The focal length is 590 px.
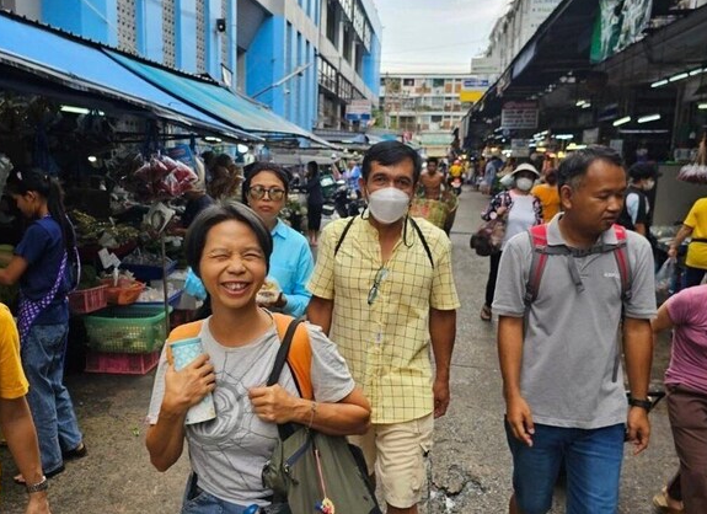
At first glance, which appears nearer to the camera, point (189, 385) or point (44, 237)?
point (189, 385)

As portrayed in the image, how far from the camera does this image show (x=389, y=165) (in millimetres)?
2755

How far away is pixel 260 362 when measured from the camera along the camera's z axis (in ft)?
5.71

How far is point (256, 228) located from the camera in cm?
176

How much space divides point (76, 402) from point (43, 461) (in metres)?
1.25

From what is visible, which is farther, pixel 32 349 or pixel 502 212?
pixel 502 212

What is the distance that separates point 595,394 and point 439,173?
5.29m

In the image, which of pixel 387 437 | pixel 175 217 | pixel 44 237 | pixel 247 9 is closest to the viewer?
pixel 387 437

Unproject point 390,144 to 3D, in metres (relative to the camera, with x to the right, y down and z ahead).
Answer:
(0.17, -0.53, 2.82)

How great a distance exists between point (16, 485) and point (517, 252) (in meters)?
3.28

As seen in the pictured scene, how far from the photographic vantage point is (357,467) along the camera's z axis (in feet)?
5.96

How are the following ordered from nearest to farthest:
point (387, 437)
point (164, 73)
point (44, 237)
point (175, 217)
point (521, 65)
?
point (387, 437)
point (44, 237)
point (175, 217)
point (164, 73)
point (521, 65)

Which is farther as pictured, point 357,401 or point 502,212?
point 502,212

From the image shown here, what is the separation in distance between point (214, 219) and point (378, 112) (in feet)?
198

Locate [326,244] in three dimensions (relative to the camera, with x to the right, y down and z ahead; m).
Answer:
(-0.13, -0.06, 2.80)

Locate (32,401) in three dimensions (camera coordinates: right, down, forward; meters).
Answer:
(-2.02, 0.91, 3.55)

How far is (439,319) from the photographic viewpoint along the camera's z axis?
279cm

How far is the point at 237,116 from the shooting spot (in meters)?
8.53

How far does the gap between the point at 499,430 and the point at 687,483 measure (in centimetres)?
166

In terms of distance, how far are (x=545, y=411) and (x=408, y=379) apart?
57 centimetres

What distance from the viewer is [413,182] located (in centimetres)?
281

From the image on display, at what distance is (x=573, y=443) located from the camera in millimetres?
2530

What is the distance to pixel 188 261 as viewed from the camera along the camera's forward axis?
183cm
